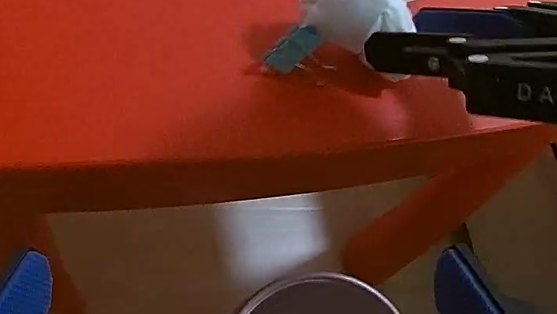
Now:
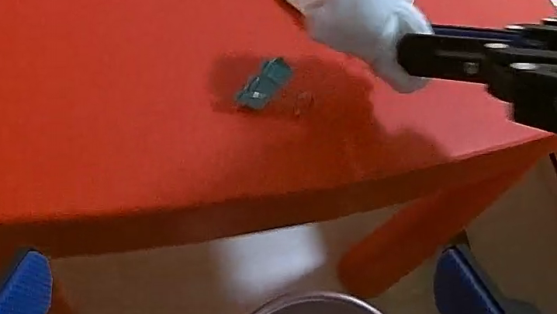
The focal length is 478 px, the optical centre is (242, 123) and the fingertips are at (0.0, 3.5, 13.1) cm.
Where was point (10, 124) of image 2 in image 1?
[37, 78]
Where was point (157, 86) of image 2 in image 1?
[182, 49]
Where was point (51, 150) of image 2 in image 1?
[77, 104]
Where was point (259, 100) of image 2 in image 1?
[283, 66]
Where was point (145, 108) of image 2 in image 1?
[171, 68]
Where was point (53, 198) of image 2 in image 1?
[74, 149]
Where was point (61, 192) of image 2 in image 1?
[87, 142]
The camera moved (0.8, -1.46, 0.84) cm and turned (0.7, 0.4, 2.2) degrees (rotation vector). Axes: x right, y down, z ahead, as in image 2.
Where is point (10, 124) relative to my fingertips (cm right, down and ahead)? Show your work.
In image 1: (37, 78)
Lens distortion: too large to triangulate
Depth ≈ 18.5 cm
Right of the camera ≈ -9.8 cm
Down from the camera ≈ 0.1 cm
Offset = (right, down, depth) − fingertips = (-9.8, 0.1, 18.5) − (0.0, 3.5, 13.1) = (-9.8, -3.4, 5.4) cm
Is that point where the fingertips would close? no
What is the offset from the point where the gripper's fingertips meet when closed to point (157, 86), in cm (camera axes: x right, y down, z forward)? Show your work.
In image 1: (182, 49)
Lens distortion: small
With the camera's turn undone = (182, 49) rotated by (-0.7, -0.4, -2.2) degrees = (176, 57)
Shift in y = 57 − 86 = -29 px
Pixels from centre = 57 − 123 = -66 px
Depth = (focal length × move down − pixels from centre × move ahead) / shift = (478 × (-1.46) − (-66) × 0.84) / (-29) = (-697.88 − (-55.44)) / (-29) = -642.44 / (-29) = 22.2 cm
Right of the camera = (x − centre x) × depth / focal length = (157 − 242) × 22.2 / 478 = -3.9 cm
Down from the camera = (y − centre y) × depth / focal length = (86 − 123) × 22.2 / 478 = -1.7 cm
Offset = (right, down, depth) − fingertips = (-3.9, -1.7, 22.2) − (0.0, 3.5, 13.1) = (-3.9, -5.2, 9.1) cm
Is that point where the fingertips would close? no
